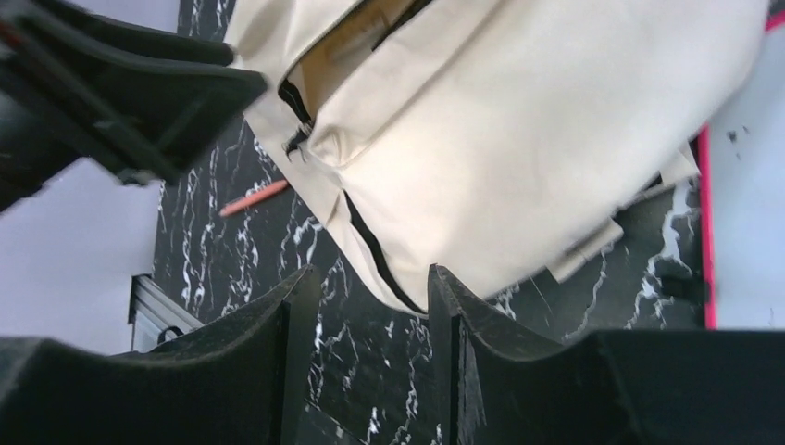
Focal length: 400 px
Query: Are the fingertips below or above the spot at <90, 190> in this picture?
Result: Below
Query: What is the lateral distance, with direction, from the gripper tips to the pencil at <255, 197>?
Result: Left: 163 mm
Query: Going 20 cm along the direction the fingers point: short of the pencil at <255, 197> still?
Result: Yes
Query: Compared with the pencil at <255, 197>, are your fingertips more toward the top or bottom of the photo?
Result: Bottom
